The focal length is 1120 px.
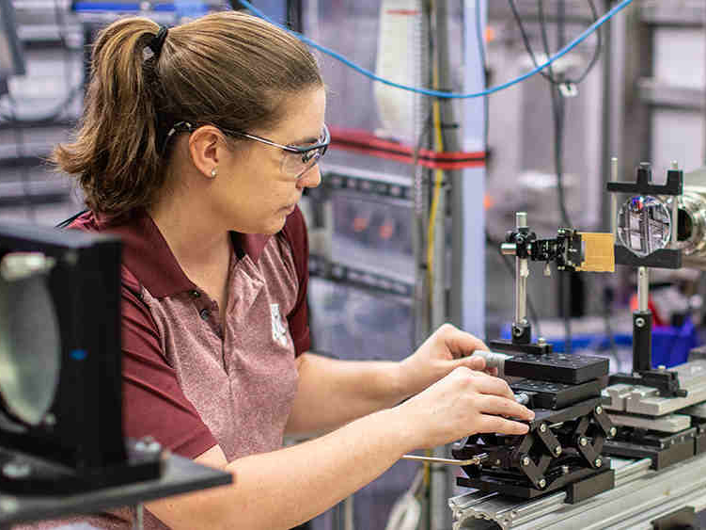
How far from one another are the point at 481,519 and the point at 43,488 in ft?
2.39

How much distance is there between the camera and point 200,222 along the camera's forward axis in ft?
5.49

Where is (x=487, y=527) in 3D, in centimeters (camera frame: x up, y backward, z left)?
(-35, -150, -18)

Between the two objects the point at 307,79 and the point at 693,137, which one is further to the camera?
the point at 693,137

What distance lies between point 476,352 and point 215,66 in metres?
0.58

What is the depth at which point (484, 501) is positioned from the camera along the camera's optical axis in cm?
151

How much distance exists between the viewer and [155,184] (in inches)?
64.1

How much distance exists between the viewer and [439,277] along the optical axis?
2.46 meters

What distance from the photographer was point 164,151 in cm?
162

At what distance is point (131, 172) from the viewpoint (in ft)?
5.23

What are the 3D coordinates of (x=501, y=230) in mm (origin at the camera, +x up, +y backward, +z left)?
(139, -4472, -592)

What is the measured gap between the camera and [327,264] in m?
3.15

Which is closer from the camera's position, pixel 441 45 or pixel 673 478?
pixel 673 478

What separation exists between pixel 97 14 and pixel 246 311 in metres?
1.76

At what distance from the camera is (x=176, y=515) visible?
1.45 metres

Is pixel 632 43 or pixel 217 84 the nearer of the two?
pixel 217 84

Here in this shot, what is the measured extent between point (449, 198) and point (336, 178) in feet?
2.23

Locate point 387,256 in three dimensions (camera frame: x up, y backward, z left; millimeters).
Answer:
(23, -2986, -93)

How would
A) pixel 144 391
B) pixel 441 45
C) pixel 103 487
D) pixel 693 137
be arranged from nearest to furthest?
pixel 103 487 < pixel 144 391 < pixel 441 45 < pixel 693 137

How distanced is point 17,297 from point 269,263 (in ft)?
2.86

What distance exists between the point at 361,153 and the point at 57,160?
142 cm

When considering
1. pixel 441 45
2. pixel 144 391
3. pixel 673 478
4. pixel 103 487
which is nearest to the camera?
pixel 103 487

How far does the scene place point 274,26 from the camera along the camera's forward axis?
1638 millimetres
